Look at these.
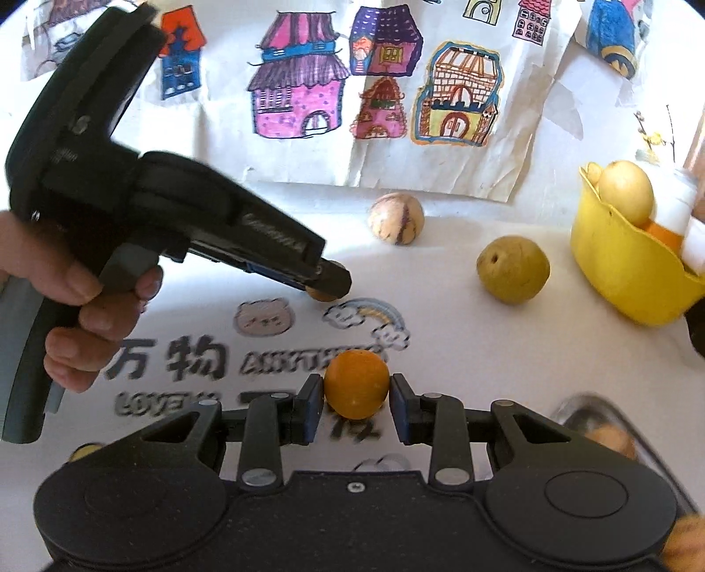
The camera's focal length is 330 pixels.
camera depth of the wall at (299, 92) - 21.7 centimetres
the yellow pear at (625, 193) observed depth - 19.0 centimetres
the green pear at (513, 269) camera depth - 21.8 centimetres
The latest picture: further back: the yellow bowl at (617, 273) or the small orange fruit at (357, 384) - the yellow bowl
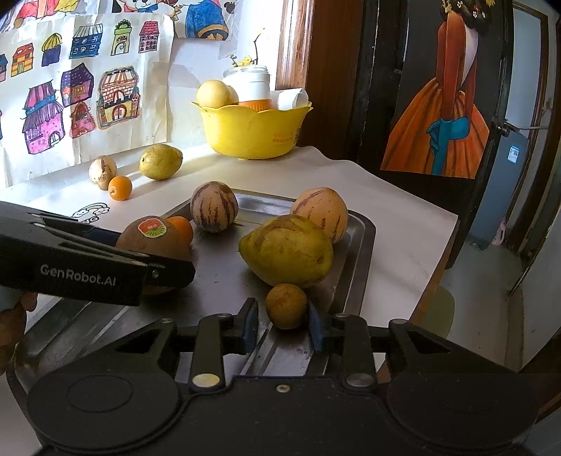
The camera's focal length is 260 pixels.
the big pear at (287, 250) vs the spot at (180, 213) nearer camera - the big pear at (287, 250)
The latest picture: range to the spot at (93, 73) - 26.7 centimetres
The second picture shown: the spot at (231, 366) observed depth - 13.7 centimetres
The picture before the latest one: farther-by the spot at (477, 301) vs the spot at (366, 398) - 11.6 centimetres
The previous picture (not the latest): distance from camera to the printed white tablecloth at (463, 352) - 20.9 centimetres
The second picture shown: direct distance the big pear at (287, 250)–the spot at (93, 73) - 42.2 centimetres
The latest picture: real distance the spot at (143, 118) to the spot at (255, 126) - 21.1 centimetres
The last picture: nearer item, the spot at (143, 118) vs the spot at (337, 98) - the spot at (143, 118)
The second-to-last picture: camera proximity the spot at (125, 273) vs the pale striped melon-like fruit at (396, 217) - the spot at (125, 273)
